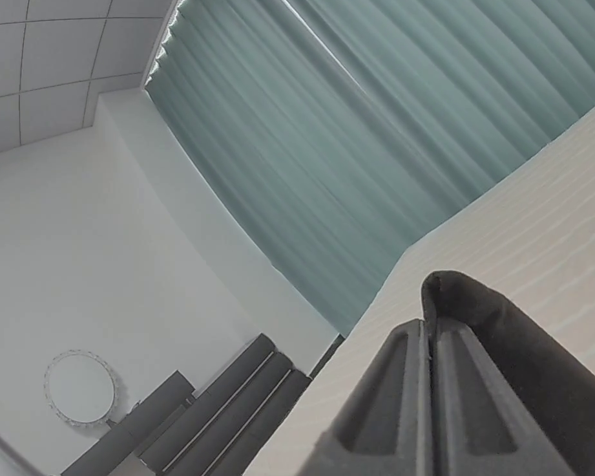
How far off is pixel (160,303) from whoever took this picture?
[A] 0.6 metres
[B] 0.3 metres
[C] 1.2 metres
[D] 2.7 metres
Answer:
D
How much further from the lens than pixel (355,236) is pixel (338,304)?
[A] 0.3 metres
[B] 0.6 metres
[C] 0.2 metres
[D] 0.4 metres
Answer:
D
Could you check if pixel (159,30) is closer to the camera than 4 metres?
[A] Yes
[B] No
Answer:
A
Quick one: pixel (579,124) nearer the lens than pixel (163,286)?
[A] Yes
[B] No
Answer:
A
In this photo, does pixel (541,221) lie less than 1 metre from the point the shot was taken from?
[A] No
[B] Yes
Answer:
B
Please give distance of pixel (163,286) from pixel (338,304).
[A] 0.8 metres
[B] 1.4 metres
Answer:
B
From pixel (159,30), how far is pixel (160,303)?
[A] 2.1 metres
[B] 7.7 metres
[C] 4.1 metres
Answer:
A
